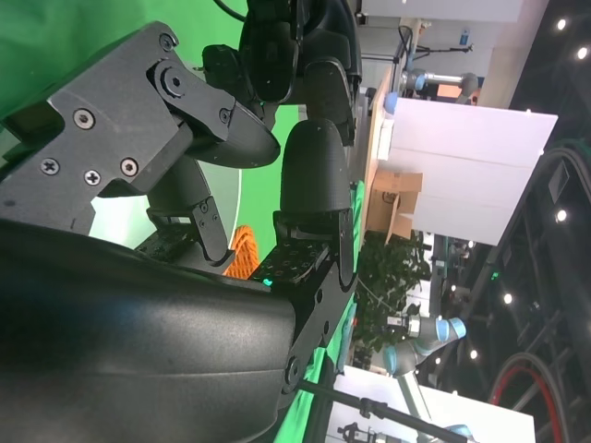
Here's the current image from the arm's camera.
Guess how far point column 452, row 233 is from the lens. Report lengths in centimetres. Approximately 279.5 centimetres
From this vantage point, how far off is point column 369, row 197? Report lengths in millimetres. Approximately 2438 millimetres
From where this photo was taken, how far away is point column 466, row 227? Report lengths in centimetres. Approximately 272.6 centimetres
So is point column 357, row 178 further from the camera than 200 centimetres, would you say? Yes
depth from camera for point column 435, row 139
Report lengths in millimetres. Approximately 2349 millimetres
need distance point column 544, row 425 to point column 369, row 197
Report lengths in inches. Approximately 153.6 inches
